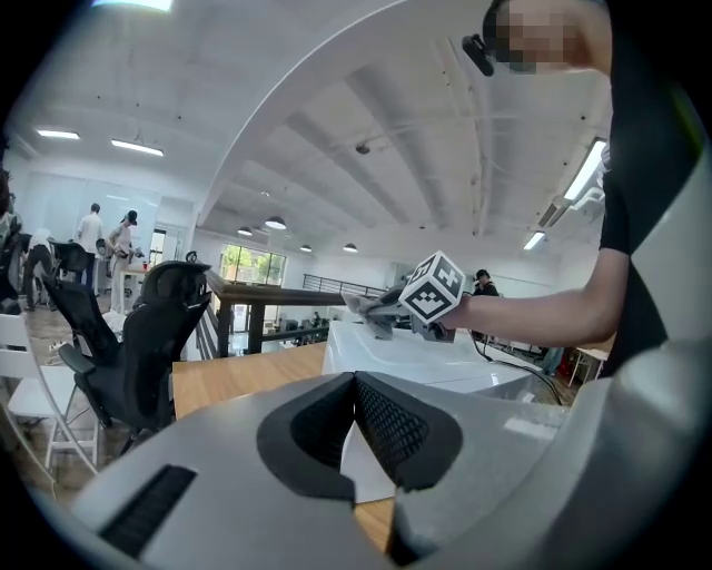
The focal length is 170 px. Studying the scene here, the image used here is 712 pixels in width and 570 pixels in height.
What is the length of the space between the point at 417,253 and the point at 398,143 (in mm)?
3892

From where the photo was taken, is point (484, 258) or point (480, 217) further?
point (484, 258)

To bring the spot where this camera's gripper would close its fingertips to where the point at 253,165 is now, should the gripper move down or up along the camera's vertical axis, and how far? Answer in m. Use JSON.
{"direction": "up", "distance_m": 3.014}

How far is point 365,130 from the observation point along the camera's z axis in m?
2.32

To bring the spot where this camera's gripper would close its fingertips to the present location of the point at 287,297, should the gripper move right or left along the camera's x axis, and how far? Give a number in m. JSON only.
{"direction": "left", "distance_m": 0.347}

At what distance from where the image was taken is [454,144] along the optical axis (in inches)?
80.08

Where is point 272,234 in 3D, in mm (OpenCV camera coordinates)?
(-3343, -2110, 6249)

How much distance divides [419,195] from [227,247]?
6.63 m

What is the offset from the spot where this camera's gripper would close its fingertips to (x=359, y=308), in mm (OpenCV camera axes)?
(2, -4, 260)

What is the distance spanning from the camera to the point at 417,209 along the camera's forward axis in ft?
15.48

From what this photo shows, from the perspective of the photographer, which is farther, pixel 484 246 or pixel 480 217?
pixel 484 246

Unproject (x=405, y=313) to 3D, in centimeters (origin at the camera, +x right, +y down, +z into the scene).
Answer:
(9.0, 4.8, 29.5)

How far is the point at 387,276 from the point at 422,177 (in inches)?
146.67

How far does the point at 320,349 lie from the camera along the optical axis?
85.0 cm

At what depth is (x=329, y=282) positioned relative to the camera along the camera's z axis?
7443 millimetres

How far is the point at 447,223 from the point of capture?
5002 millimetres

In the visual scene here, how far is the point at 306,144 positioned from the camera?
2.80m

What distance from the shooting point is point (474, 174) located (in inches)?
99.23

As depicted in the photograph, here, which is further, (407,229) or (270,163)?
(407,229)

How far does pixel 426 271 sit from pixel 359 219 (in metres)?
6.25

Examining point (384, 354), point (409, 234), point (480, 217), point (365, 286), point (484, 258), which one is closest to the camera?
point (384, 354)

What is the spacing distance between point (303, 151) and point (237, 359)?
13.590 ft

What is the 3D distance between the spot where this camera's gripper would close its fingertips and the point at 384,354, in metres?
0.16

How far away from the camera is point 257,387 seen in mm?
431

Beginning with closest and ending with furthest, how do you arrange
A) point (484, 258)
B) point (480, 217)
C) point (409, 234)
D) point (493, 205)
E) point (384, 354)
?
point (384, 354) → point (493, 205) → point (480, 217) → point (484, 258) → point (409, 234)

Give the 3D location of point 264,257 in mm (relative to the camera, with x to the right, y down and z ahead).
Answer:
(-3693, -1179, 6344)

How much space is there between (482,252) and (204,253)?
9318 millimetres
